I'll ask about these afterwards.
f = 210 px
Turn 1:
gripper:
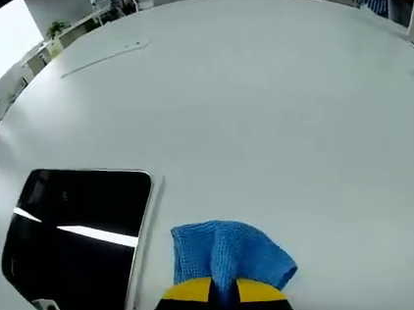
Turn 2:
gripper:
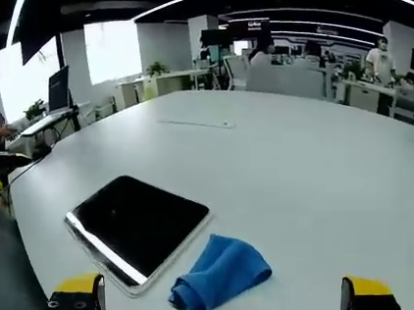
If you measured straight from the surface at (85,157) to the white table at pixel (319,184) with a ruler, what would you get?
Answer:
Estimated: 61 cm.
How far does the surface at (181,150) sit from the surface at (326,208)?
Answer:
Just about 34 cm.
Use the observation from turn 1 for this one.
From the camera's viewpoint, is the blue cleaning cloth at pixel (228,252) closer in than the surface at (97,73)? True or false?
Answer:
True.
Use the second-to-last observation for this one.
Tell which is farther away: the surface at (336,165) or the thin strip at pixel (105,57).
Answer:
The thin strip at pixel (105,57) is further away.
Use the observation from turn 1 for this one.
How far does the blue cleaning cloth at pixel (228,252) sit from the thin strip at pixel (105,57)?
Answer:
Roughly 50 cm.
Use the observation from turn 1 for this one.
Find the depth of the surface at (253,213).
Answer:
The depth is 14 cm.
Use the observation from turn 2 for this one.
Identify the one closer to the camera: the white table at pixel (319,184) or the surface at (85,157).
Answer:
The white table at pixel (319,184) is closer to the camera.
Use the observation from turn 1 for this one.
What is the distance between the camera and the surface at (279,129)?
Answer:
About 19 cm from the camera.
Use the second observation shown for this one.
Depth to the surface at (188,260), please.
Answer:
Its depth is about 22 cm.
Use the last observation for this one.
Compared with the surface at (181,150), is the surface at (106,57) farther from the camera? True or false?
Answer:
True.
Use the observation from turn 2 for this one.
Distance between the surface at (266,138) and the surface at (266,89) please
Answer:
I get 78 cm.
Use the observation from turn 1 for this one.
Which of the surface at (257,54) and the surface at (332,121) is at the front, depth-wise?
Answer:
Pretty sure it's the surface at (332,121).
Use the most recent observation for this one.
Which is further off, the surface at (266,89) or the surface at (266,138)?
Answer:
The surface at (266,89), I'd say.
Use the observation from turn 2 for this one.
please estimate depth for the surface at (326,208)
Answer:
Roughly 27 cm from the viewpoint.
